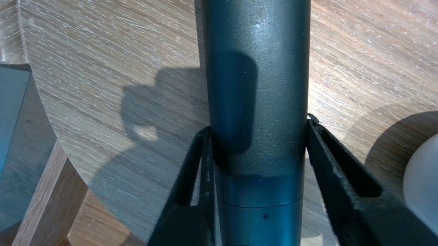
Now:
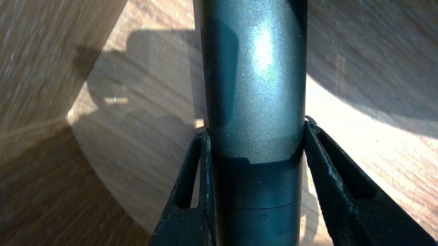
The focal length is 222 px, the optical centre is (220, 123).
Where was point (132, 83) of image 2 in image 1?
[85, 207]
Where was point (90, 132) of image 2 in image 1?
[67, 233]
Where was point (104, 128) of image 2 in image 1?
[74, 230]
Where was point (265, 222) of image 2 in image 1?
moved
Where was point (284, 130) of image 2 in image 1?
moved
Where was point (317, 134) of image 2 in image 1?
on the gripper
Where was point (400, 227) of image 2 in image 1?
on the gripper
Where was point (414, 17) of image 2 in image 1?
hidden
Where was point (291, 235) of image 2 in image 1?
on the gripper
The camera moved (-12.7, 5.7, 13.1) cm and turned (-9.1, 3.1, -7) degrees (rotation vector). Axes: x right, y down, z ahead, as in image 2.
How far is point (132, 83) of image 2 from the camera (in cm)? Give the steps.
Match in image 1: (85, 207)
Lens distortion: small
With the camera's turn undone = (85, 207) rotated by (9.1, -3.1, 7) degrees = (67, 154)
Parallax in y = 154 - 83 = 71 px
Pixels from centre = 154 - 123 = 31 px
Depth = (focal length * move down - pixels from centre * move ahead) / parallax = (222 * 5.7 - 31 * 13.1) / 71 = (1265.4 - 406.1) / 71 = 859.3 / 71 = 12.1 cm
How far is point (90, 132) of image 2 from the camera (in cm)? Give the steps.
Match in image 1: (67, 233)
Lens distortion: small
With the camera's turn undone = (67, 233) rotated by (9.1, -3.1, 7) degrees = (48, 176)
Parallax in y = 176 - 132 = 44 px
Pixels from centre = 176 - 123 = 53 px
Depth = (focal length * move down - pixels from centre * move ahead) / parallax = (222 * 5.7 - 53 * 13.1) / 44 = (1265.4 - 694.3) / 44 = 571.1 / 44 = 13.0 cm
